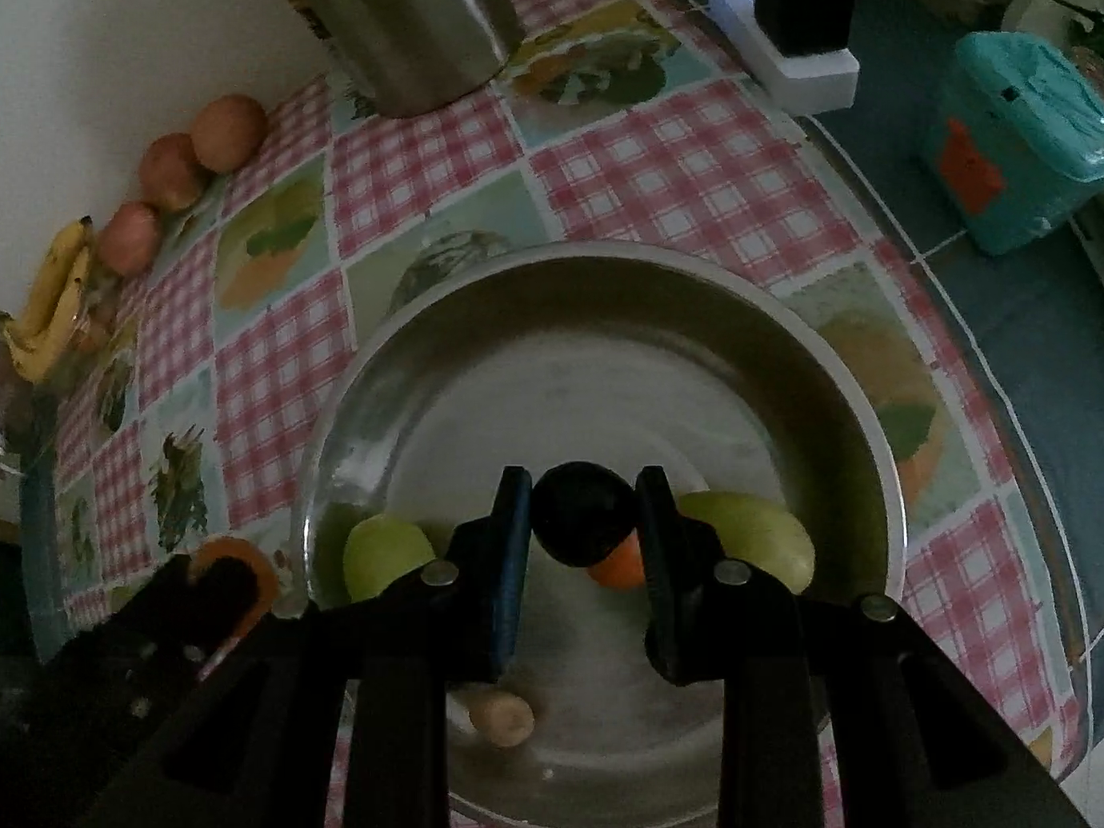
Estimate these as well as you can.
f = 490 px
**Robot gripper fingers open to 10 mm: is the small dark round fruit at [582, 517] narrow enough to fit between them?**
No.

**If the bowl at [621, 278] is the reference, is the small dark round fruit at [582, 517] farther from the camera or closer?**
closer

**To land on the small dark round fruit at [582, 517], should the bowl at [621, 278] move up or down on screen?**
down

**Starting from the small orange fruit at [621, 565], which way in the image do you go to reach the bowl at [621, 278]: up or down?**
up

